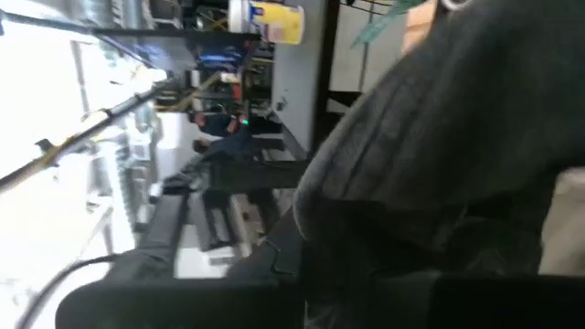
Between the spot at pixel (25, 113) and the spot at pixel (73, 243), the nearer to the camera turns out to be the spot at pixel (25, 113).
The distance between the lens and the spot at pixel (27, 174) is 1.84 m.
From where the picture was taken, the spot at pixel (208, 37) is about 0.70 m away.
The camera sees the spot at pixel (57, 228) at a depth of 3.04 m.
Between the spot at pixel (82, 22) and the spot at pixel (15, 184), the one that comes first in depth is the spot at pixel (15, 184).
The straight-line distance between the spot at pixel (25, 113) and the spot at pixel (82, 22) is 1.60 m.
